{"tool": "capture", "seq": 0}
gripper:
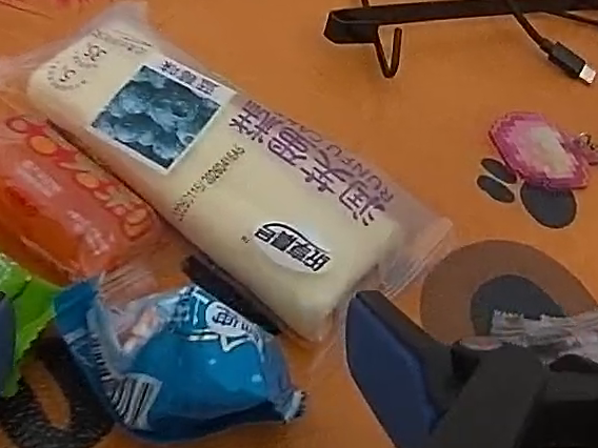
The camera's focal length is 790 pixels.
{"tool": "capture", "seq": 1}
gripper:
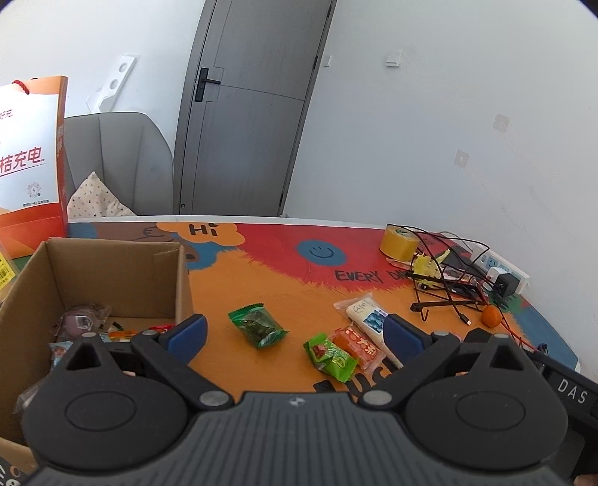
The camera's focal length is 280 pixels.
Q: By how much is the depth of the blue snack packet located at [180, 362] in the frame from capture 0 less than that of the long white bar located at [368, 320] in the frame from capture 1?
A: 18.7 cm
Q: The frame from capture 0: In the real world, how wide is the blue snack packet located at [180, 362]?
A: about 4.6 cm
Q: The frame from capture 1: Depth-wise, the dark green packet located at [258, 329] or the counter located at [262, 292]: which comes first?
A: the dark green packet
